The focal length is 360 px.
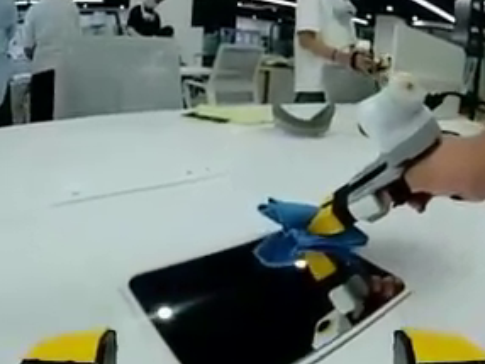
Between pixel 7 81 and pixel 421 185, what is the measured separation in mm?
1998

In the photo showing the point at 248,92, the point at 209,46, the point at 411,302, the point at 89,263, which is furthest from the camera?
the point at 209,46

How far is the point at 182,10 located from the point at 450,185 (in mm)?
6006

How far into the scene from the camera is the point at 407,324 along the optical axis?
0.919 feet

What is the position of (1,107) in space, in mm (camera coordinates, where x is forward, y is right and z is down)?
(1568, -1286, -388)

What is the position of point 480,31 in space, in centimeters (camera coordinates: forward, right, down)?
(171.8, 146.9, -92.5)

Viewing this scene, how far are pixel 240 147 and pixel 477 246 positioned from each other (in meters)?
0.52

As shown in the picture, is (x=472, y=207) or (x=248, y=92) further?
(x=248, y=92)

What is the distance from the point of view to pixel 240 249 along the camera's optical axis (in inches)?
15.08

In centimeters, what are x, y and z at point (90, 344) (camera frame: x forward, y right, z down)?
(9.2, -4.5, 4.8)

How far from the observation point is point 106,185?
0.53m

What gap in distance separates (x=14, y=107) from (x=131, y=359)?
215.5 cm

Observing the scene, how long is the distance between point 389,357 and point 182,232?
26.9cm

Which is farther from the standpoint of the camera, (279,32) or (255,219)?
(279,32)

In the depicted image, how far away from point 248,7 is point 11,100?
15.563 ft

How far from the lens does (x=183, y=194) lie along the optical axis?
526 millimetres

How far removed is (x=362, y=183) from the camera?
0.38m

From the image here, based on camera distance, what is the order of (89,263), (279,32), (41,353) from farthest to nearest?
(279,32), (89,263), (41,353)

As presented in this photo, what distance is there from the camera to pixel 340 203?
0.38 metres

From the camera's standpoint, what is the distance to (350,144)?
87.5cm

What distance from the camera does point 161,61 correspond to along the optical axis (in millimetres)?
1224

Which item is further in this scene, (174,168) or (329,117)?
(329,117)

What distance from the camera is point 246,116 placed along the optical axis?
3.598 feet
